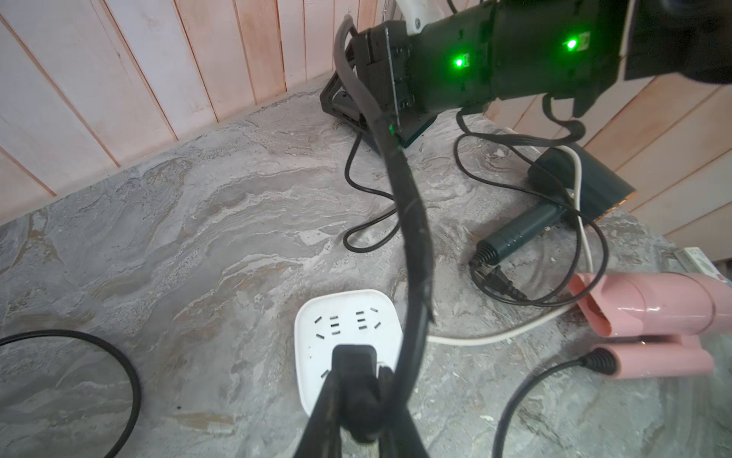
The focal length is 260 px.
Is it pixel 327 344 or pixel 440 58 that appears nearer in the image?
pixel 440 58

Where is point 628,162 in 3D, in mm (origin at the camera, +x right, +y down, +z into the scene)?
(460, -116, 438)

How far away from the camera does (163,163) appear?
31.6cm

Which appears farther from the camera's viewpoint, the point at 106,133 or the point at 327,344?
the point at 106,133

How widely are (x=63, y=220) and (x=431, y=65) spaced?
0.376 m

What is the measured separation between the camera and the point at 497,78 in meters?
0.153

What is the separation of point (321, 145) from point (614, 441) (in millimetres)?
450

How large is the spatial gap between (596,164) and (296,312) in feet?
1.381

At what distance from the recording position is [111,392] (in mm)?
204

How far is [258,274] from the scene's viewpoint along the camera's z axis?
26.9 centimetres

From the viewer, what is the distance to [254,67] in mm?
391

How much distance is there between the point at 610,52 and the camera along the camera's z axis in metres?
0.124

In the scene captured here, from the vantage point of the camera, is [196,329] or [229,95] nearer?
[196,329]

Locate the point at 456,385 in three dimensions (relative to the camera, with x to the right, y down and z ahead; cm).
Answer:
(9.4, 13.7, 24.8)

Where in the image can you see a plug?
(353, 357)

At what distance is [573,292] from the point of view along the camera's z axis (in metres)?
0.297

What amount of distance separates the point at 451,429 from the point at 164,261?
12.34 inches

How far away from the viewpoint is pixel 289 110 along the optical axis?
1.317 ft
